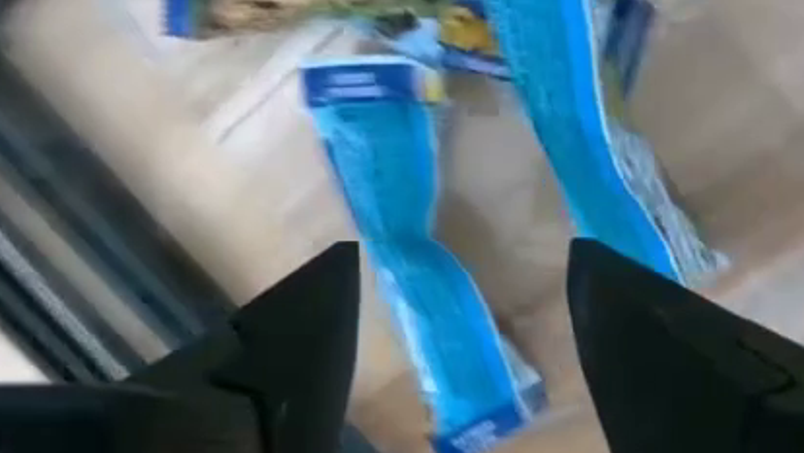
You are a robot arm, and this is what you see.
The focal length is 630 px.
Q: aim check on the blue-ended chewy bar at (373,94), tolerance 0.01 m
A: no
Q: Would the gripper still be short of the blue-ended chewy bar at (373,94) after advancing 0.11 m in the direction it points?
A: no
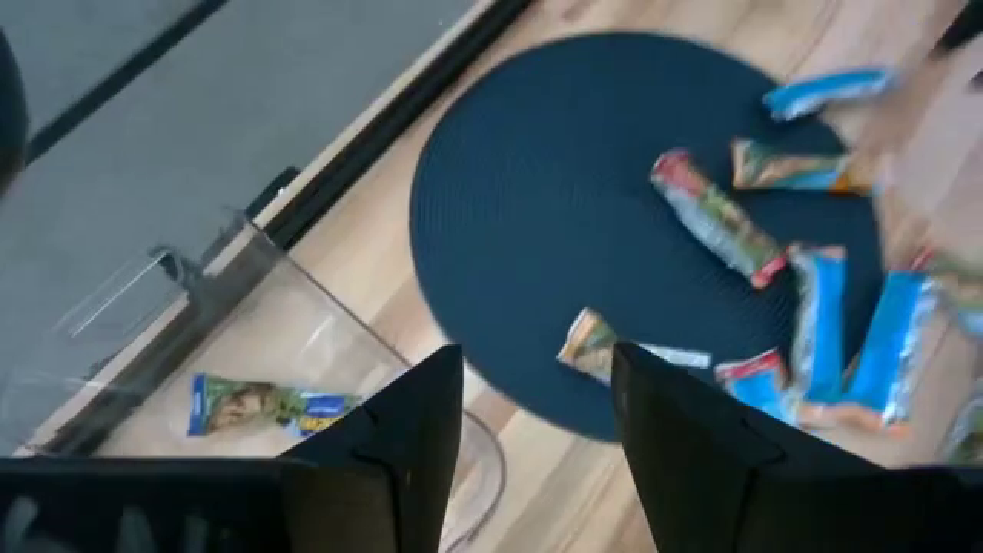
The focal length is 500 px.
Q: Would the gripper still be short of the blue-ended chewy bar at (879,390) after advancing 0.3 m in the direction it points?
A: no
